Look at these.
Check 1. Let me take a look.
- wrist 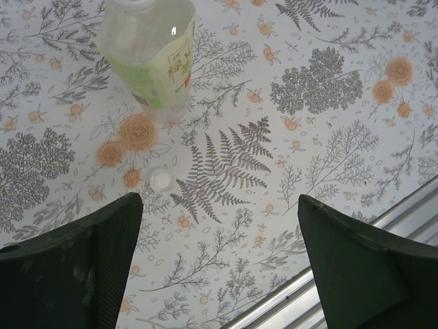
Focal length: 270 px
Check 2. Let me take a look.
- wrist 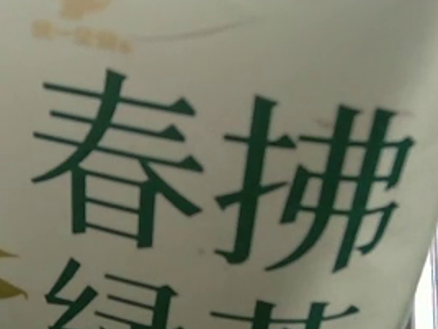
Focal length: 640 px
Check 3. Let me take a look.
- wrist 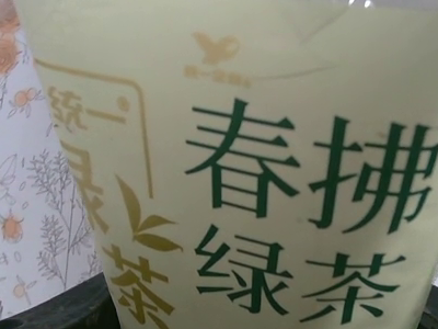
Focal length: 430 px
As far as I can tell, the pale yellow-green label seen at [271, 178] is 1.9 inches from the camera.
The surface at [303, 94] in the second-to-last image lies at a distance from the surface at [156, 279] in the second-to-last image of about 0.8 inches.
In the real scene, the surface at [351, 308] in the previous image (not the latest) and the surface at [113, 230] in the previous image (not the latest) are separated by 0.9 inches, point to point.
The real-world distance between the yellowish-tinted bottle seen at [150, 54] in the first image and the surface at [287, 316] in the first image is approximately 13.0 inches.
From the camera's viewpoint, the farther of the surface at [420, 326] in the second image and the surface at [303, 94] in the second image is the surface at [420, 326] in the second image.
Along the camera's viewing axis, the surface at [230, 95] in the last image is 1.8 inches out.
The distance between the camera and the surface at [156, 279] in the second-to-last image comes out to 2.1 inches.
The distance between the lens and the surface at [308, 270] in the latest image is 2.1 inches.
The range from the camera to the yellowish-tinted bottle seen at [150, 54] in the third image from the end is 6.4 inches.
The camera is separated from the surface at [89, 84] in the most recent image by 2.1 inches.
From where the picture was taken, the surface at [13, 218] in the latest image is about 13.6 inches away.
